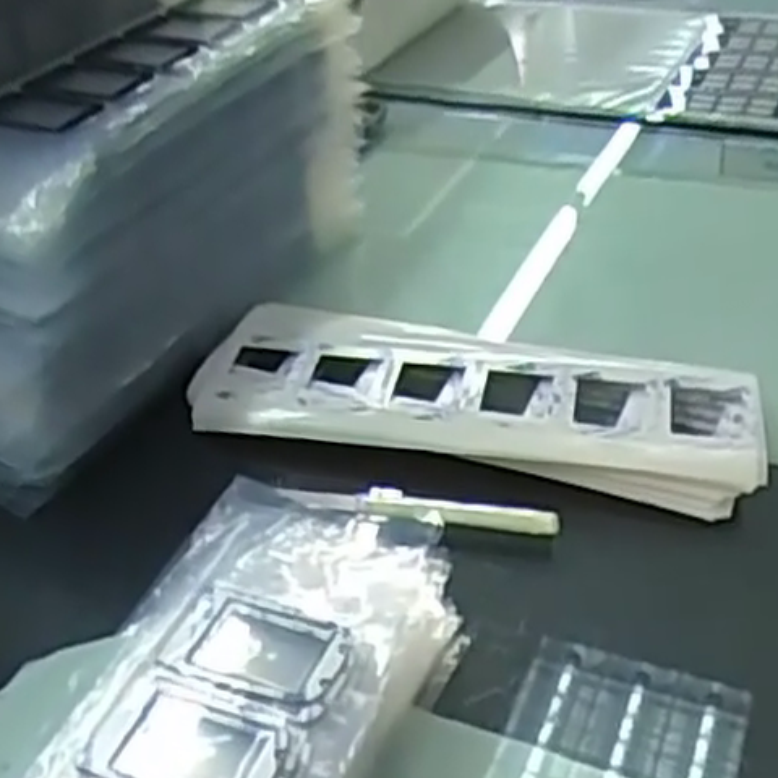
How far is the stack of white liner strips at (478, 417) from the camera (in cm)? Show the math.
Edge pixels: (193, 373), (767, 468)
Actual size: about 25.3 cm
Apparent size = sqrt((767 - 193)^2 + (468 - 373)^2) = 582 px
Focal length: about 1160 px
Distance from the camera = focal length * actual size / apparent size = 1160 * 25.3 / 582 = 50.4 cm
